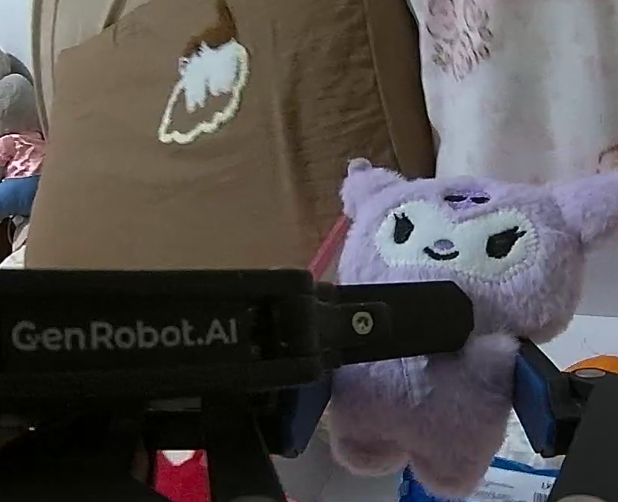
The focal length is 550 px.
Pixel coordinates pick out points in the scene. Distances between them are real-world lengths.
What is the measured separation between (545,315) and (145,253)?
1.732 ft

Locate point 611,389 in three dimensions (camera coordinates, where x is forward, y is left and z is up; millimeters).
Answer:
(85, -52, -25)

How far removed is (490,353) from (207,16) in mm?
471

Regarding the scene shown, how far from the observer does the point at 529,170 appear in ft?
1.116

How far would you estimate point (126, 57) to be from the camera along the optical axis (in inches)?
25.08

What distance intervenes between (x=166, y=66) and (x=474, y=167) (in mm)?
358

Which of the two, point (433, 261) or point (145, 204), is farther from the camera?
point (145, 204)

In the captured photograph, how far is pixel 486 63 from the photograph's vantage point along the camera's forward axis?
1.043 feet

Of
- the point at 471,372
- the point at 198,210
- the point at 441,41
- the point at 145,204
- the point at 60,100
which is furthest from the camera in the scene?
the point at 60,100

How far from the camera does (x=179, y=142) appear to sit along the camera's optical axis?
20.86 inches

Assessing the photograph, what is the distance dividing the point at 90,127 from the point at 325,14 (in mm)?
393

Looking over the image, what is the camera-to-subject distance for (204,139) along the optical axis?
1.655 ft

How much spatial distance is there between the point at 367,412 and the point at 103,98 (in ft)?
2.131

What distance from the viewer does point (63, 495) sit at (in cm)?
6.2

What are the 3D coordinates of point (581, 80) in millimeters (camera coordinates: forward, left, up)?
(289, -159, 102)

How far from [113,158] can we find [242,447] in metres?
0.597

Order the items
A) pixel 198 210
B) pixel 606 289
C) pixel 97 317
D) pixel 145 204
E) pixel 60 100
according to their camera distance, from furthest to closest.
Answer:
pixel 60 100 → pixel 145 204 → pixel 198 210 → pixel 606 289 → pixel 97 317

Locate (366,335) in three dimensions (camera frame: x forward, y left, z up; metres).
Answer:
(0.094, -0.010, -0.014)

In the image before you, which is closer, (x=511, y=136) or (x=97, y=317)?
(x=97, y=317)

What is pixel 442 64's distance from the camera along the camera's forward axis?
0.366 metres

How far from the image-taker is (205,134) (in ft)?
1.646

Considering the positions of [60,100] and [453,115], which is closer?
[453,115]

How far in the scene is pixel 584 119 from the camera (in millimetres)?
299
